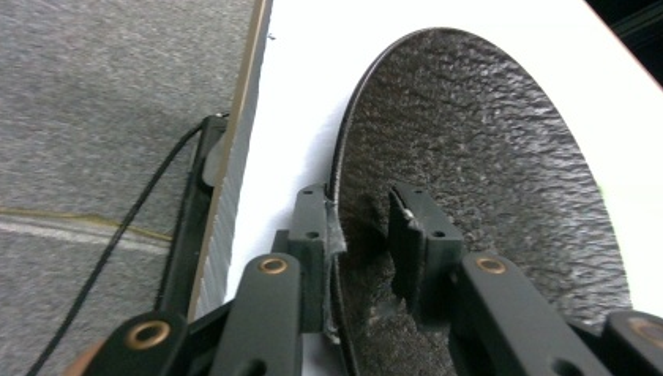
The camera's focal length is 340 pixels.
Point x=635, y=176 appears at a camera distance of 34.8 cm.
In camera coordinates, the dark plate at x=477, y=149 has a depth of 16.8 cm.
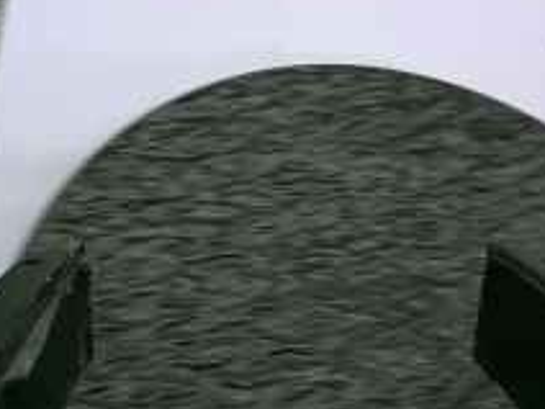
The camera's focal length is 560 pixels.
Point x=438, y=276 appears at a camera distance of 17.4 cm.
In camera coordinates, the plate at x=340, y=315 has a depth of 16.3 cm.
